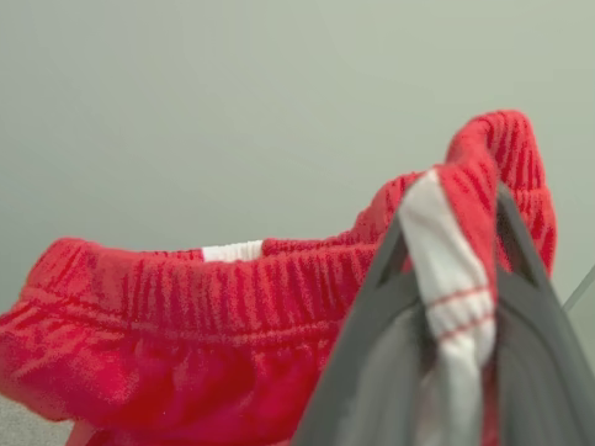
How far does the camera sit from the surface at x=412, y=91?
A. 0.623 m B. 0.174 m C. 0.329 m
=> A.
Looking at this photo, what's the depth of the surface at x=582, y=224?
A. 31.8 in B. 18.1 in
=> A.
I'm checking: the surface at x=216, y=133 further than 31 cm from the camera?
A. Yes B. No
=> A.
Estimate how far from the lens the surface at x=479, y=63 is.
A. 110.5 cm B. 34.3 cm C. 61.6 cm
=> C.
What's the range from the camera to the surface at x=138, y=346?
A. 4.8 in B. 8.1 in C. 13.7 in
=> A.
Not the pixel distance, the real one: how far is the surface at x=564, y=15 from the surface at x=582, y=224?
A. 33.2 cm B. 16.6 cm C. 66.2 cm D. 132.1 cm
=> A.
